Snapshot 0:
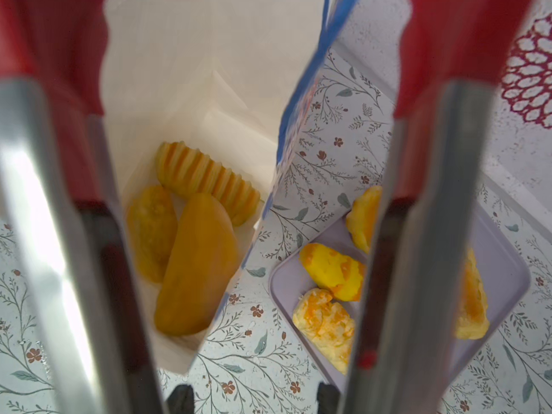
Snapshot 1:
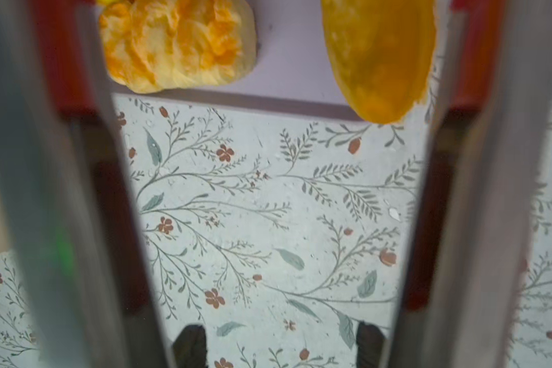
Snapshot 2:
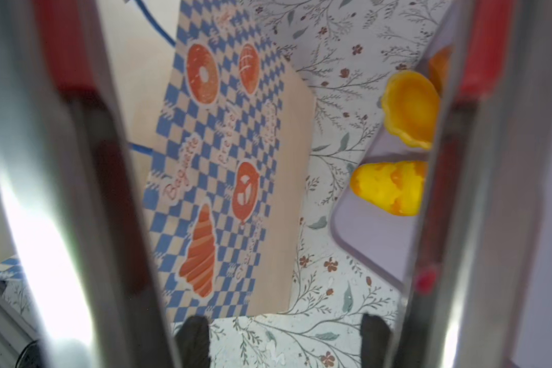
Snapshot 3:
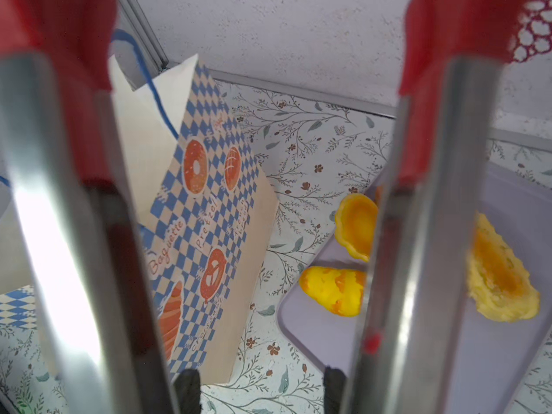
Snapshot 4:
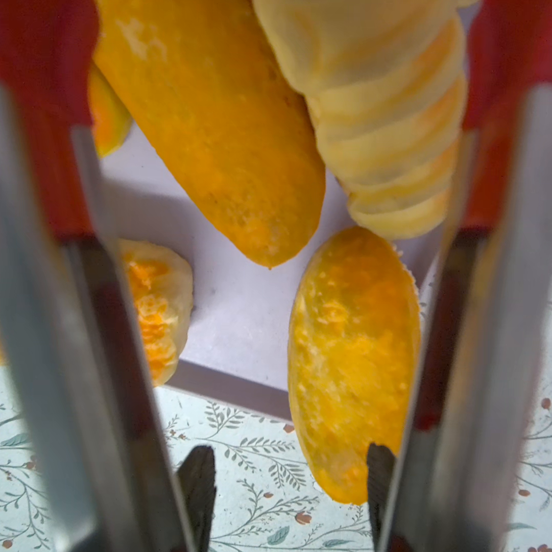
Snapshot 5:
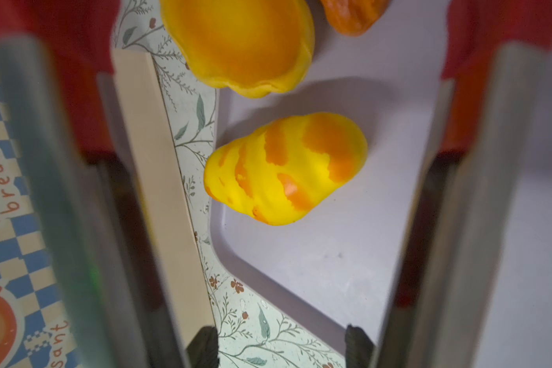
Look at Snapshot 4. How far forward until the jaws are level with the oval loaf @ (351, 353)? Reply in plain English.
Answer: Looks like 44 mm.
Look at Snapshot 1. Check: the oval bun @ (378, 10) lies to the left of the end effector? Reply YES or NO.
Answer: NO.
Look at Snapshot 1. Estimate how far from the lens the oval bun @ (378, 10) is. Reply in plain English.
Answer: I'd say 167 mm.
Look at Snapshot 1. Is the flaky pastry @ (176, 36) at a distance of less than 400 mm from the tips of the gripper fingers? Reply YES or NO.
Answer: YES.
